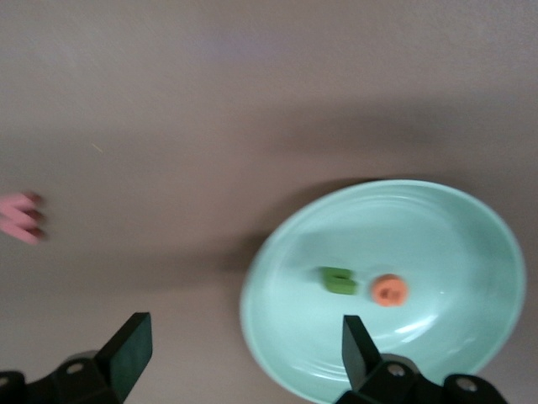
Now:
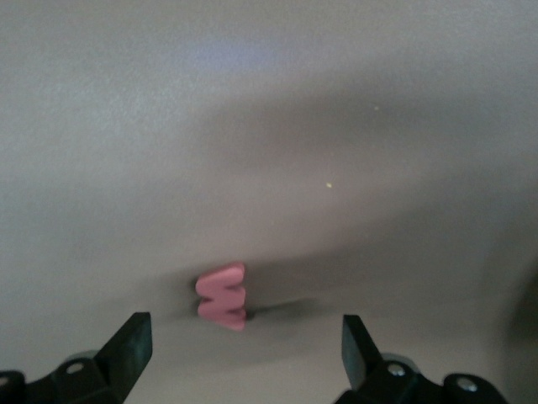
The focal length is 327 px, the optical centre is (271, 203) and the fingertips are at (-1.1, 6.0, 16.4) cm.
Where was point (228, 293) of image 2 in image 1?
[24, 216]
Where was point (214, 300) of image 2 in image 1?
[12, 219]
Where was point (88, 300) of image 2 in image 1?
out of view
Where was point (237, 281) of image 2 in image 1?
[31, 207]
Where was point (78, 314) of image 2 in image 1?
out of view
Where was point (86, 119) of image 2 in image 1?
out of view
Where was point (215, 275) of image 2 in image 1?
[13, 200]
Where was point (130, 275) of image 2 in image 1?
out of view
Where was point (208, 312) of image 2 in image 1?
[7, 228]
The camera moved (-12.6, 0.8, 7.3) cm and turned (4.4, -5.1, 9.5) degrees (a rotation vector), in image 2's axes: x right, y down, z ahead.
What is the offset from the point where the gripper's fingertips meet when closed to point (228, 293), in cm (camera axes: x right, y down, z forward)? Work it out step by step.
Same point in image 1: (24, 216)
Lens distortion: small
With the camera's turn undone = (24, 216) rotated by (-4.4, 5.1, -9.5) degrees = (72, 276)
Parallax in x = 72 − 228 = -156 px
Pixels from centre = 72 − 271 = -199 px
Depth = (focal length × move right − pixels from centre × move ahead) / parallax = (327 × (-12.6) − (-199) × 7.3) / (-156) = (-4120.2 − (-1452.7)) / (-156) = -2667.5 / (-156) = 17.1 cm
Right of the camera = (x − centre x) × depth / focal length = (228 − 271) × 17.1 / 327 = -2.2 cm
Down from the camera = (y − centre y) × depth / focal length = (293 − 203) × 17.1 / 327 = 4.7 cm
From the fingertips = (right, down, depth) − fingertips = (-2.2, 4.7, 17.1) − (-1.1, 6.0, 16.4) = (-1.1, -1.3, 0.7) cm
Between the fingers? maybe
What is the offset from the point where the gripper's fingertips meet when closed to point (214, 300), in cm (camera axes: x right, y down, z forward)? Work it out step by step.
Same point in image 1: (12, 219)
Lens distortion: small
With the camera's turn undone = (12, 219) rotated by (-4.4, 5.1, -9.5) degrees = (61, 281)
Parallax in x = 61 − 214 = -153 px
Pixels from centre = 61 − 271 = -210 px
Depth = (focal length × move right − pixels from centre × move ahead) / parallax = (327 × (-12.6) − (-210) × 7.3) / (-153) = (-4120.2 − (-1533)) / (-153) = -2587.2 / (-153) = 16.9 cm
Right of the camera = (x − centre x) × depth / focal length = (214 − 271) × 16.9 / 327 = -2.9 cm
Down from the camera = (y − centre y) × depth / focal length = (300 − 203) × 16.9 / 327 = 5.0 cm
From the fingertips = (right, down, depth) − fingertips = (-2.9, 5.0, 16.9) − (-1.1, 6.0, 16.4) = (-1.8, -1.0, 0.5) cm
Between the fingers? maybe
